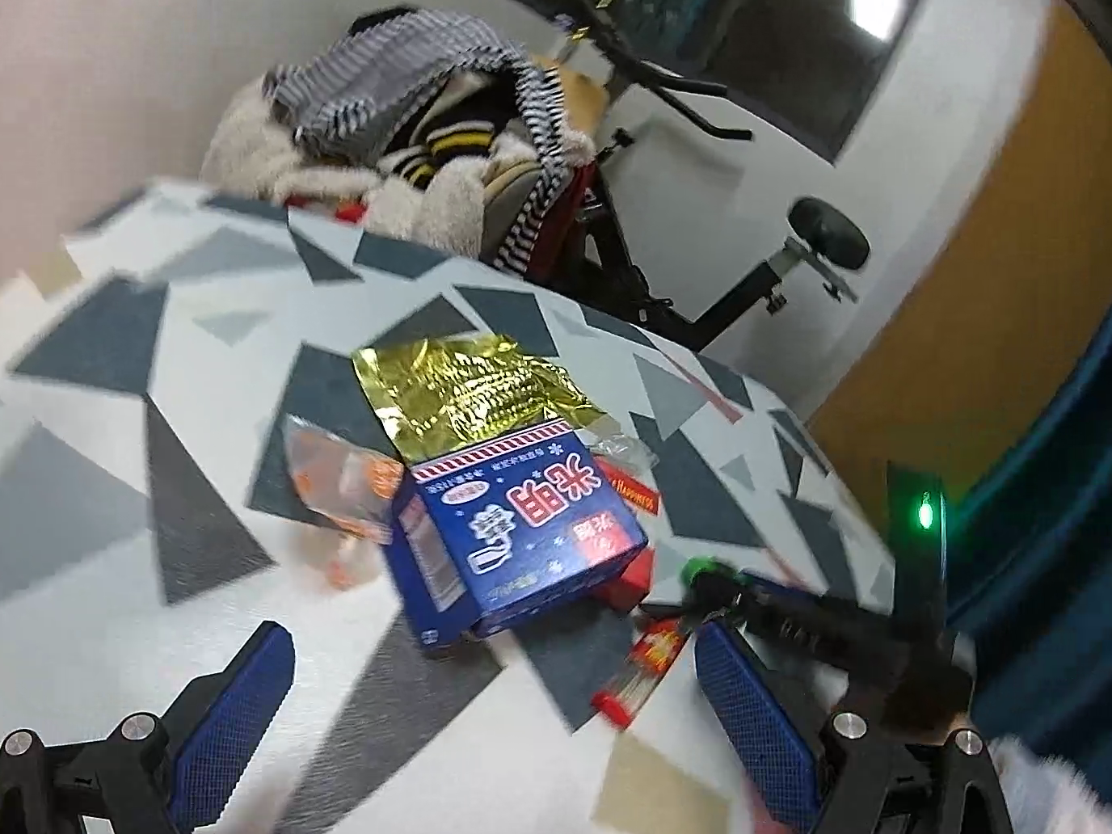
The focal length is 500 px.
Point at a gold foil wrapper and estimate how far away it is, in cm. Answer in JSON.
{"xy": [471, 395], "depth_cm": 29.6}
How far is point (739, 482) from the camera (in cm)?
42.6
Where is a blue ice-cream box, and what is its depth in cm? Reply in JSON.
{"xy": [520, 540], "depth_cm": 20.6}
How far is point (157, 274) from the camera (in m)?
0.302
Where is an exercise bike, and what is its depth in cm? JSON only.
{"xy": [830, 233], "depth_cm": 72.8}
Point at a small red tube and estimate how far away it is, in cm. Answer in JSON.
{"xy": [645, 661], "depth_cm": 23.5}
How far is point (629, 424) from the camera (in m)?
0.415
